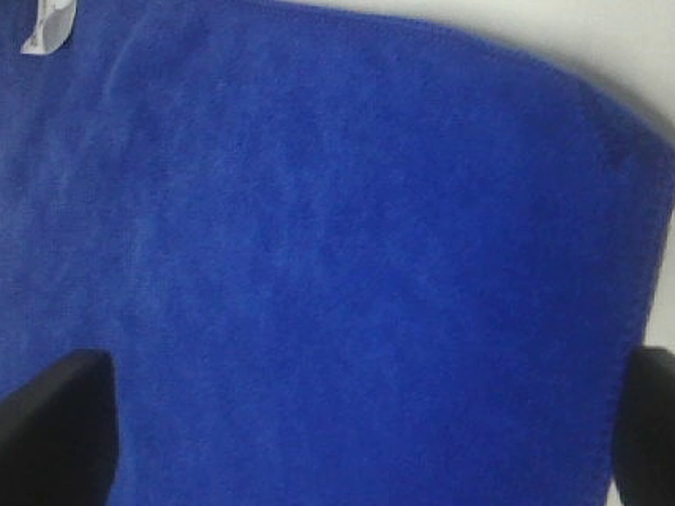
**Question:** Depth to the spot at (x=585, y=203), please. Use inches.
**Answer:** 8.6 in

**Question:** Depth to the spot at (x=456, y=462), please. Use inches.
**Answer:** 9.9 in

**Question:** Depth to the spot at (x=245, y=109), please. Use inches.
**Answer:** 11.3 in

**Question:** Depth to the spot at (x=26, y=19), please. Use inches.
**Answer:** 14.0 in

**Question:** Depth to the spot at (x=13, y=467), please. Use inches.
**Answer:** 3.6 in

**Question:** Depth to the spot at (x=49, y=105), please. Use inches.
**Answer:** 13.8 in

